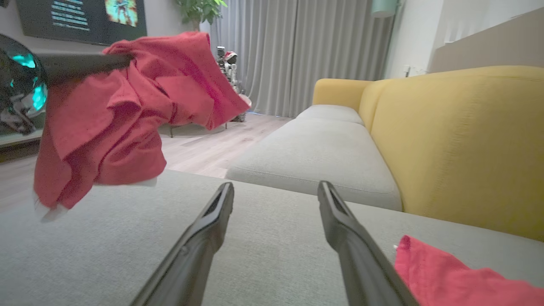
Q1. Estimate how far from the lens the spot at (173, 228) is. No need to be exact.
A1. It's about 321 millimeters away.

Q2. how far between the yellow backrest at (458, 140) and the spot at (252, 277)
No need to be exact.
A2. 513 millimeters or so.

Q3. Report the point-to-point distance between the spot at (80, 271) and the spot at (101, 202). No need to be exact.
A3. I get 176 millimeters.

Q4. between the yellow backrest at (458, 140) and the spot at (363, 108) which is further from camera
A4. I'd go with the spot at (363, 108).

